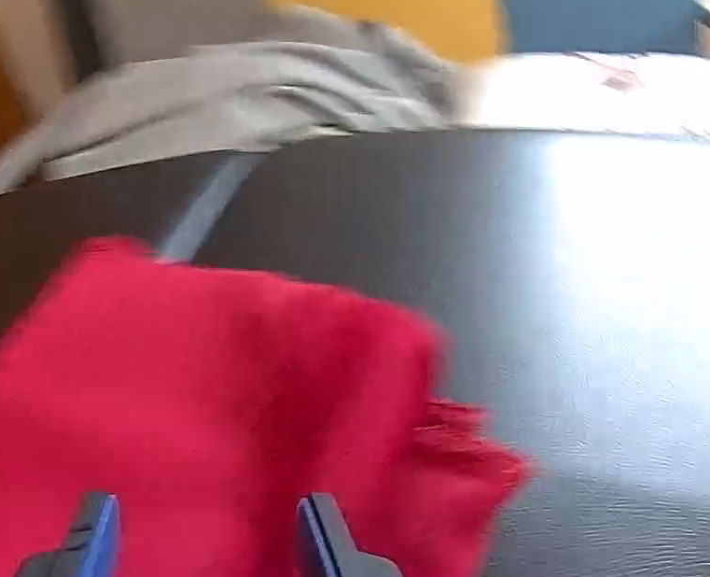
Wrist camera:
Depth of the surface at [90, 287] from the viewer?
Roughly 244 mm.
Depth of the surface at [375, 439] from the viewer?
Roughly 172 mm.
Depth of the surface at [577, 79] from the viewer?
Roughly 654 mm.
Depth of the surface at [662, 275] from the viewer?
Roughly 284 mm.
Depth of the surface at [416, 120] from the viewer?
Roughly 784 mm.
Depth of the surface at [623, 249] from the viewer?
Roughly 306 mm.
